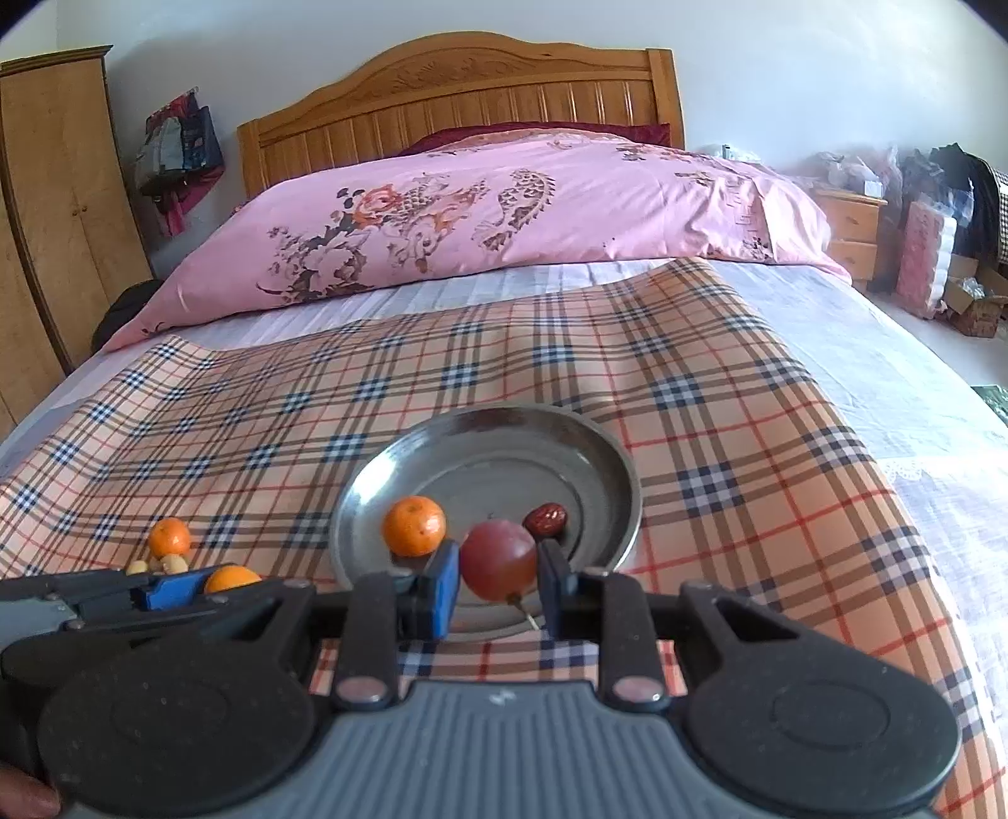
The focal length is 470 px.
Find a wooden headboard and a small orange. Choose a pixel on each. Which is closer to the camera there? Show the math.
Wooden headboard: pixel (432, 84), depth ≈ 151.5 cm
Small orange: pixel (414, 527), depth ≈ 29.6 cm
Depths: 29.6 < 151.5
Closer to the camera: small orange
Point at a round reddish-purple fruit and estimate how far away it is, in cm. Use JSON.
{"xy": [498, 550], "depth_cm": 13.1}
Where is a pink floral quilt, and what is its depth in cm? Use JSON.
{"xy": [516, 197], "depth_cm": 79.9}
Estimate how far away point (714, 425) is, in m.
0.33
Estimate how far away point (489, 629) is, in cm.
24.7
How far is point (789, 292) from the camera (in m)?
0.65
